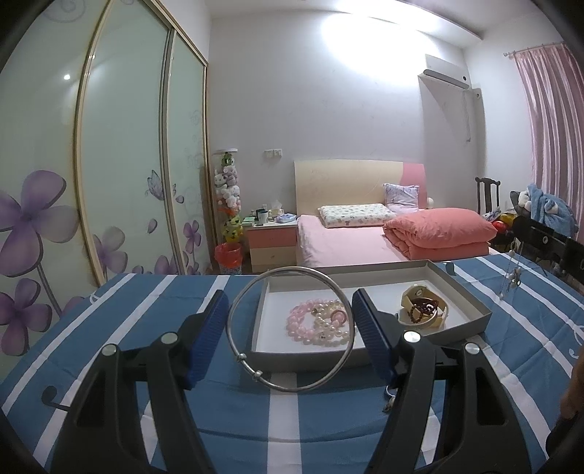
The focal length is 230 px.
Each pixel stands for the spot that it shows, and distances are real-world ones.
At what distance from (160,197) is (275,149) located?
1258mm

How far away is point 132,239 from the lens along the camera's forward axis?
3.213ft

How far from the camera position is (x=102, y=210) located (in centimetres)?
73.6

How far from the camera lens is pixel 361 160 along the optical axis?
211.4 centimetres

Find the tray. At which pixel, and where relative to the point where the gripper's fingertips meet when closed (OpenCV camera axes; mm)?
(471, 297), offset (282, 59, 128)

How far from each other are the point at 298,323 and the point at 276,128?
2158 mm

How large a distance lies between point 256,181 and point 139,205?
131.4 cm

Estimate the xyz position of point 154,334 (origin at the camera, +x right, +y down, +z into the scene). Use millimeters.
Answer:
(-204, 144, 266)

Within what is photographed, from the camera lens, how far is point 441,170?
219.3 cm

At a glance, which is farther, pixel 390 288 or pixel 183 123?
pixel 183 123

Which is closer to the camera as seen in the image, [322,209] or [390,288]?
[390,288]

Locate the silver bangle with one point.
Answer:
(290, 328)

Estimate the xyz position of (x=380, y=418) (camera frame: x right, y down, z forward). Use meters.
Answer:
(0.083, 0.169, 0.145)

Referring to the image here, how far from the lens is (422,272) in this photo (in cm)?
39.4

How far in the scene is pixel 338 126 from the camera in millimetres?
2070

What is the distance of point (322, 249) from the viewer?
1.427 meters

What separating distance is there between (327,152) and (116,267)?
204.2 centimetres

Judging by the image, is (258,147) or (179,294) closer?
(179,294)

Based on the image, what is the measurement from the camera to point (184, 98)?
1.474 metres
